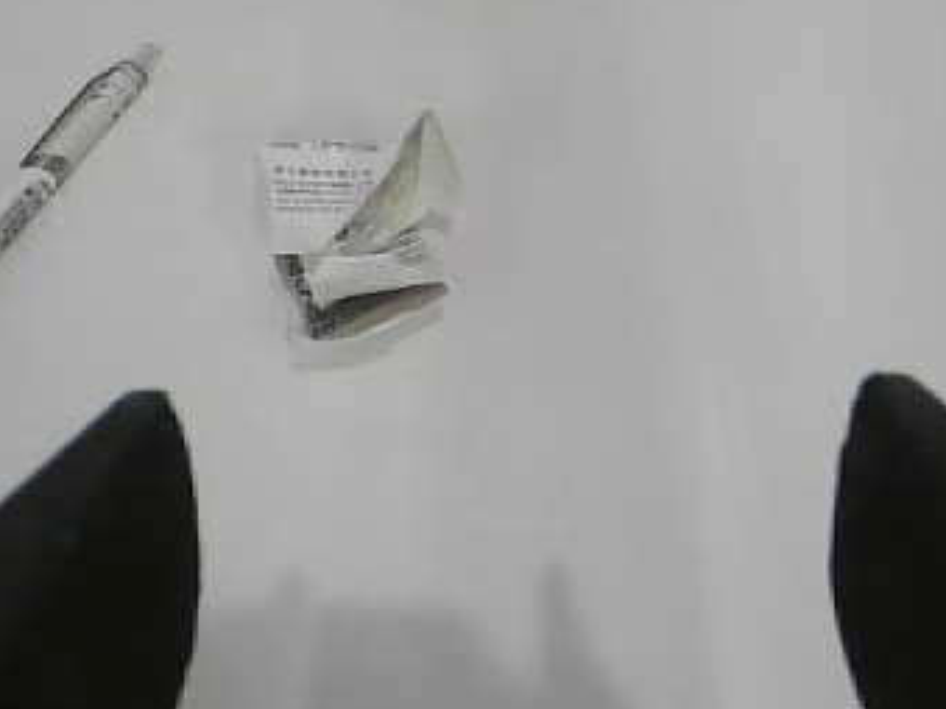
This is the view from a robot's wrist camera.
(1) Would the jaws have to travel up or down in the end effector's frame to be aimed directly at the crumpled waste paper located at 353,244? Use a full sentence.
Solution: For pointing at the crumpled waste paper located at 353,244, the required vertical shift in the gripper frame is down.
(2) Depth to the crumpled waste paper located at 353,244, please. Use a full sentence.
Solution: Looking through the camera, the crumpled waste paper located at 353,244 is about 39.5 cm away.
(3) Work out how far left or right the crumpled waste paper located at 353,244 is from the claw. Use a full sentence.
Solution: In the left-right direction, the crumpled waste paper located at 353,244 is displaced from the claw by 4.5 cm left.
